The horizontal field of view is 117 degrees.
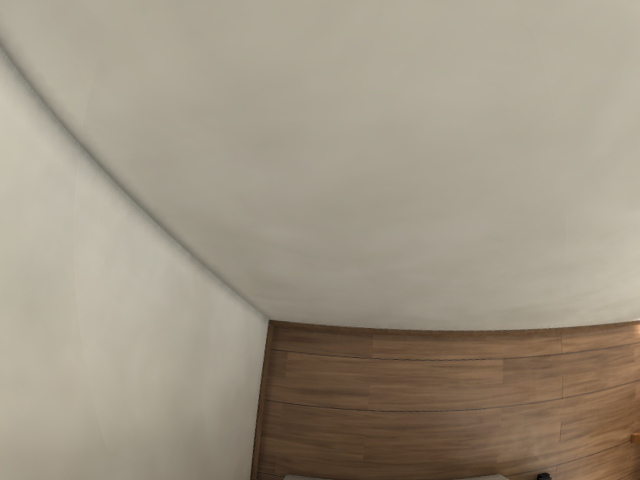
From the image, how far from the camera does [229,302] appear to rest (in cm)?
105.0

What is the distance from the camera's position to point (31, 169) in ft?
0.934

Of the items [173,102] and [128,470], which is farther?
[128,470]

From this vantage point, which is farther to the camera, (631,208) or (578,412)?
(578,412)

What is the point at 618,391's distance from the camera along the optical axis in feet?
4.004

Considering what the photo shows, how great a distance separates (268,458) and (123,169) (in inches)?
61.27

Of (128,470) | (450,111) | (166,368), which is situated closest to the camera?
(450,111)

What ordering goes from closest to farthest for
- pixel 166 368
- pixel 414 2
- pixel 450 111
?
pixel 414 2, pixel 450 111, pixel 166 368

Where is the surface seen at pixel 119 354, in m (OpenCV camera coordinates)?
(-0.379, 0.217, 0.482)

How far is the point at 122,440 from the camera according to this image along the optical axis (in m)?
0.448

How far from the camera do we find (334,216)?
1.692 ft

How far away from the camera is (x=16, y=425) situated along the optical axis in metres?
0.224

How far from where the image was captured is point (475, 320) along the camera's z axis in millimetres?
1221

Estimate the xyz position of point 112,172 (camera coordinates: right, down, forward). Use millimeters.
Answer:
(-348, -113, 439)

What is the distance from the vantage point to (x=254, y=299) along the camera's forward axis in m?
1.170

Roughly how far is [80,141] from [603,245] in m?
1.003

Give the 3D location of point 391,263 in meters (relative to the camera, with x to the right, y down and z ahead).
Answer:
(0.159, 0.052, 0.685)

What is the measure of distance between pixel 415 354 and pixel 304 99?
1.534 meters

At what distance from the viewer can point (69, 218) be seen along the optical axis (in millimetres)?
368

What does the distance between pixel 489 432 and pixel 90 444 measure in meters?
1.750

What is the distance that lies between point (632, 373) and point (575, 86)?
2.415m

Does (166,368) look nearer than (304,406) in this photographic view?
Yes

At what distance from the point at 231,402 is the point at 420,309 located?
0.793 metres
